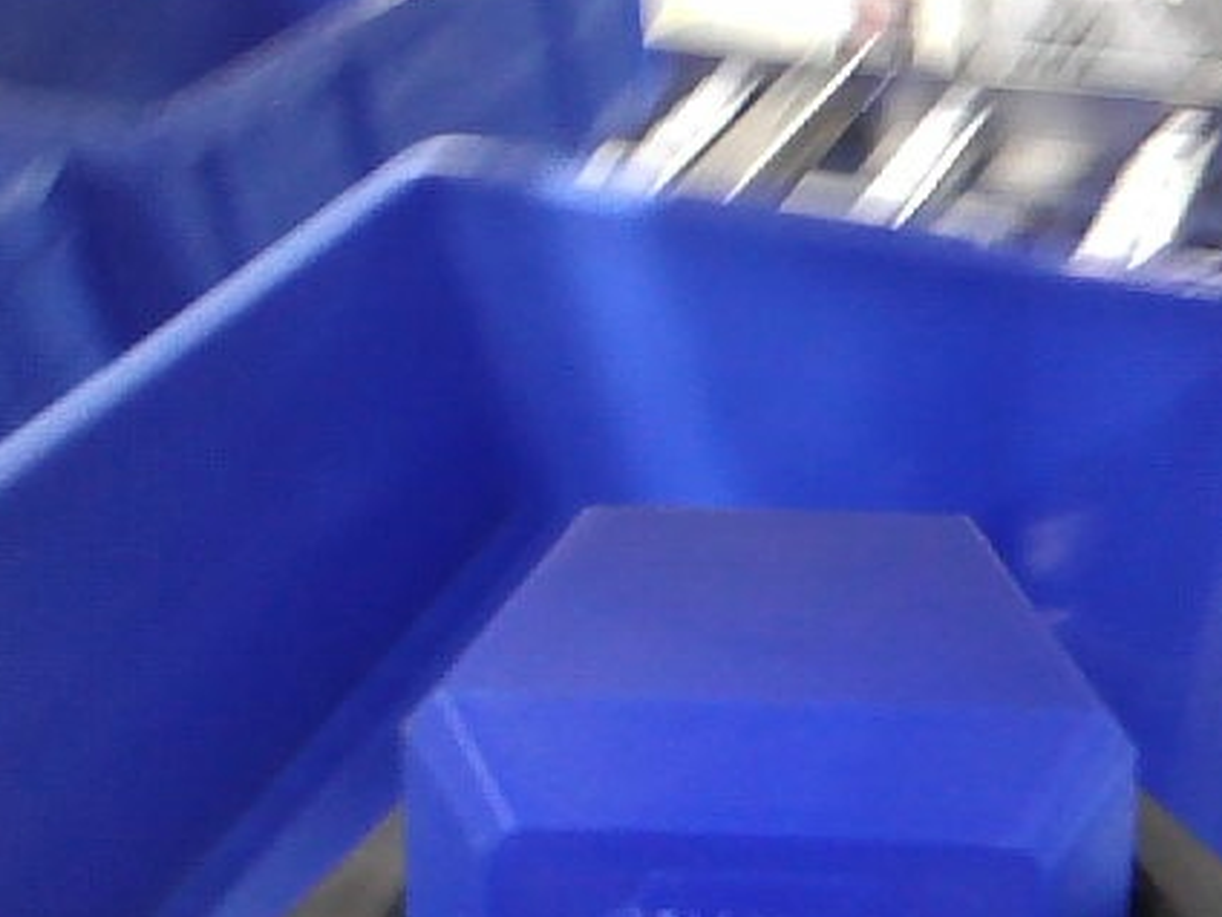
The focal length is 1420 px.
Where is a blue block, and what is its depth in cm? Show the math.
Pixel: (768, 756)
Edges: (410, 880), (1128, 880)
Span in the image = 1128 − 410 = 718 px
Real span ≈ 4.8 cm
Depth = focal length × real span / span in the image = 1420 × 4.8 / 718 = 9.5 cm
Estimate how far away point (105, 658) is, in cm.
44.1
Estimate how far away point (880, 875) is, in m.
0.09
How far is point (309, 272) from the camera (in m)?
0.50
